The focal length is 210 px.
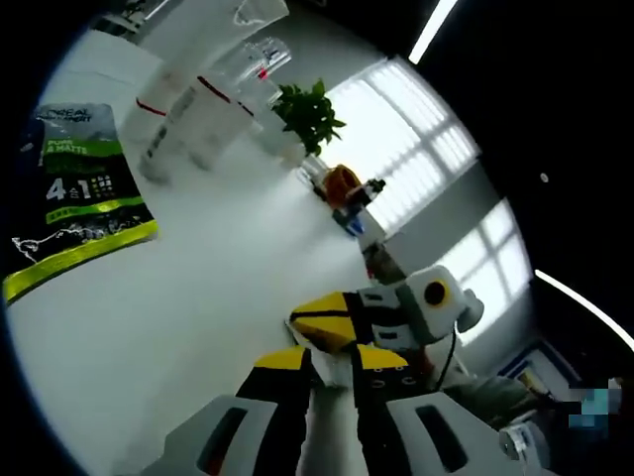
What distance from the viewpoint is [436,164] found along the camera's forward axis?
2095 mm

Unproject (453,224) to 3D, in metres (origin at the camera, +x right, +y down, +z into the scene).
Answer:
(1.517, -0.307, 2.196)

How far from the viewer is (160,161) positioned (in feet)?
0.35

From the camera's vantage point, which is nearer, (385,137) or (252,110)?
(252,110)

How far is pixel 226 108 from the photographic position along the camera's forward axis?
0.383 feet

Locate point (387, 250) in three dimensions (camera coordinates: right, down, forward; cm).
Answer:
(68.8, 0.3, 232.5)

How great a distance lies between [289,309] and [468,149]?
2.91 metres

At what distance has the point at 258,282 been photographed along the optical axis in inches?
6.15

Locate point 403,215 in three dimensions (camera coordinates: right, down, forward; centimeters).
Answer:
(87.7, -39.5, 228.3)

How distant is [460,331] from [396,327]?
75 millimetres

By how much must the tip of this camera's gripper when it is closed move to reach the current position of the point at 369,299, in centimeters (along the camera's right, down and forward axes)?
(4.4, -0.2, 7.4)

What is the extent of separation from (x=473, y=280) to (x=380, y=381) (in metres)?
2.96

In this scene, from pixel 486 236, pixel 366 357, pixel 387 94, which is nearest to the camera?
pixel 366 357

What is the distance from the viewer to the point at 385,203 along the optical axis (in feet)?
7.40

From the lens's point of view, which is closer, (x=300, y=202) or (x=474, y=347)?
(x=300, y=202)

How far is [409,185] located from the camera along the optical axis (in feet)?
7.17

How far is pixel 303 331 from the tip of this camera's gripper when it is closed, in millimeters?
30

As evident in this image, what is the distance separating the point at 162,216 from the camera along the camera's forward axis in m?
0.11

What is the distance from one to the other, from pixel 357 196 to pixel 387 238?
63.70 inches

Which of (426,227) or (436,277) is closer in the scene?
(436,277)

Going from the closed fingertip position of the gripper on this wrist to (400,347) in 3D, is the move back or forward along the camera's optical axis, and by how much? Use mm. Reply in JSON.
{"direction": "forward", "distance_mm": 50}

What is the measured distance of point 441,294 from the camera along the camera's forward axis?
18.1 centimetres

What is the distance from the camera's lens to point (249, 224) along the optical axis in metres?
0.21

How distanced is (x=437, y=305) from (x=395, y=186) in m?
2.26

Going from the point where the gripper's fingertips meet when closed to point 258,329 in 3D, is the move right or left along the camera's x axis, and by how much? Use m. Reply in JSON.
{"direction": "left", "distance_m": 0.041}

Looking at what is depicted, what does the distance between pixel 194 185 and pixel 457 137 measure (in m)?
2.85

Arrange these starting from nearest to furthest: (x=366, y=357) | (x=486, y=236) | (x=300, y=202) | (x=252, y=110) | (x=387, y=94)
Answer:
(x=366, y=357) → (x=252, y=110) → (x=300, y=202) → (x=387, y=94) → (x=486, y=236)
